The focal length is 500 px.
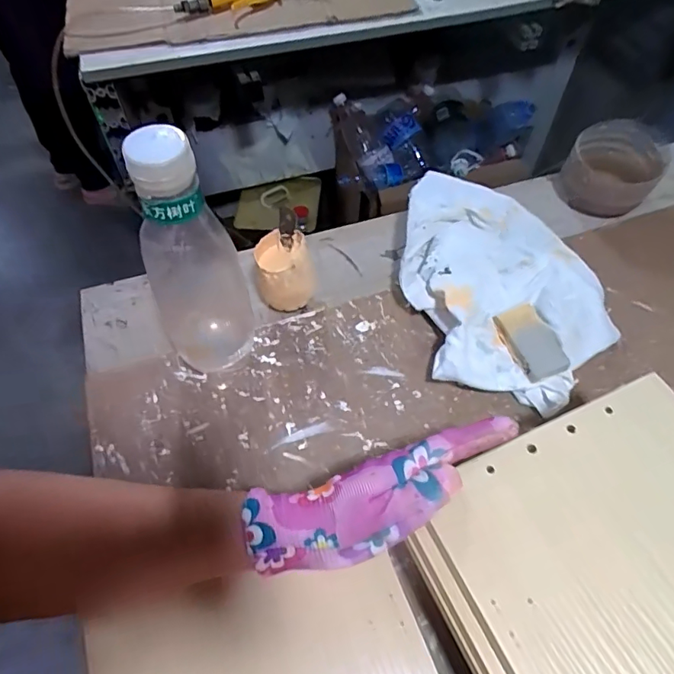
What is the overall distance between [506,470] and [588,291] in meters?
0.24

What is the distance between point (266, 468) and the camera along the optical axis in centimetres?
43.3

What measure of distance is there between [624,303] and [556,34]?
52.55 inches

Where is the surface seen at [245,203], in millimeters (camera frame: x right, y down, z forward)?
(-293, -428, 1617)

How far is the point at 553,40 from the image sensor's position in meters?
1.51

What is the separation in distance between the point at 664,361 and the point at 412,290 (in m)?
0.25

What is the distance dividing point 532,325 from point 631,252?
206 millimetres

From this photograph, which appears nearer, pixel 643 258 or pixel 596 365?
pixel 596 365

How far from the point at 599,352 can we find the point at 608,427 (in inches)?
6.38

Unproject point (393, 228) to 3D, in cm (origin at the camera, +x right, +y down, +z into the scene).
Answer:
(6.6, -12.8, 59.1)

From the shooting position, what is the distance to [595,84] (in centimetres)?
138.8

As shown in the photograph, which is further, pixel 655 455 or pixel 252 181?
pixel 252 181

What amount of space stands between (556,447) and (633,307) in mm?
278

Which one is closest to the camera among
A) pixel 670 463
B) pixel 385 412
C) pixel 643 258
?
pixel 670 463

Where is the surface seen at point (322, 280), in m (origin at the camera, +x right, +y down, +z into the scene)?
(-0.016, -0.065, 0.577)

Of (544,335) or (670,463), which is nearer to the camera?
(670,463)

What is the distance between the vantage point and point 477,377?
0.45 metres

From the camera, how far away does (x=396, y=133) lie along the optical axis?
1.35 m

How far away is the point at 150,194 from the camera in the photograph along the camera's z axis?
1.048ft

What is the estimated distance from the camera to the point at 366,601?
0.33 metres

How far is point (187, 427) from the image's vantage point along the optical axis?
45.2 cm

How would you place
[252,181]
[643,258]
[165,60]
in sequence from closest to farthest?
[643,258], [165,60], [252,181]

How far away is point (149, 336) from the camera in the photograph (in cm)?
51.1
